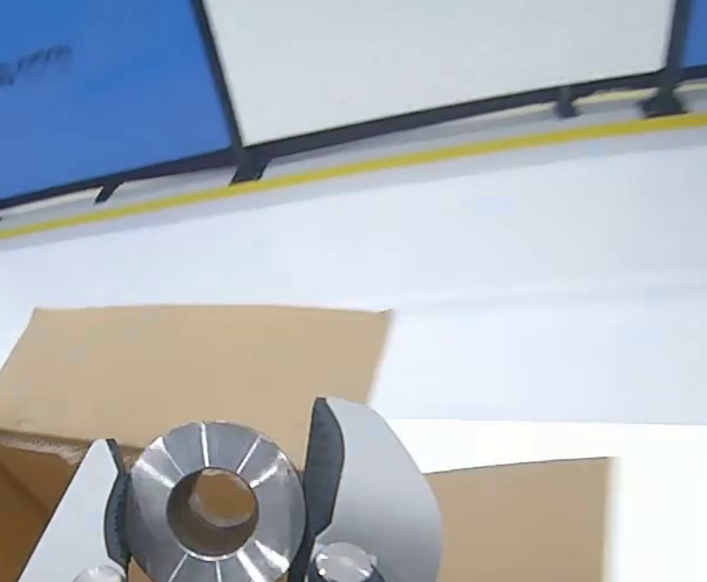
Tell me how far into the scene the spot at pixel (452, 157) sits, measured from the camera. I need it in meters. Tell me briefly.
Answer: That's 2.30 m.
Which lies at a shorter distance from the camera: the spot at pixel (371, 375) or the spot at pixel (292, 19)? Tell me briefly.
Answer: The spot at pixel (371, 375) is nearer.
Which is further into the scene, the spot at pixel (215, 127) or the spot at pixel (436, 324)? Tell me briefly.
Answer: It's the spot at pixel (215, 127).
